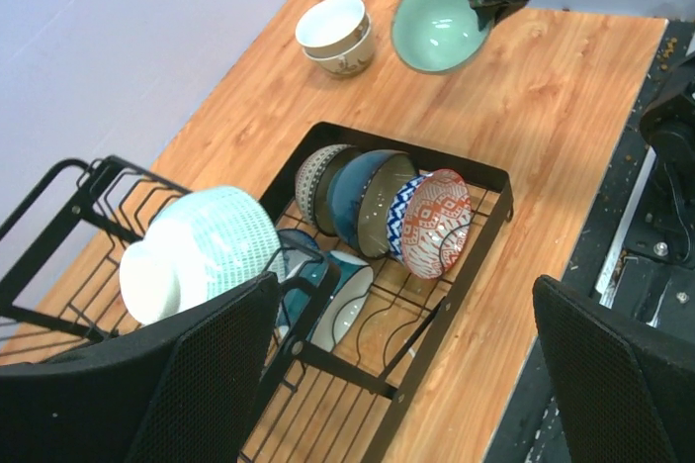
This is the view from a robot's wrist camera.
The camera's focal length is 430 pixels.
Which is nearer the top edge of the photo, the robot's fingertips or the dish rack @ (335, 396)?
The robot's fingertips.
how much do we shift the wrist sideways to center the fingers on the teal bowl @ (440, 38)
Right by 0.033 metres.
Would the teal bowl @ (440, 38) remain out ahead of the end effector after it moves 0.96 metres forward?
No.
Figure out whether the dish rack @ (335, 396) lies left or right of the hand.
Left.
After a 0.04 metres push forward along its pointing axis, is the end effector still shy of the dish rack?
Yes.
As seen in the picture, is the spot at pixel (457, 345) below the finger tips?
Yes.
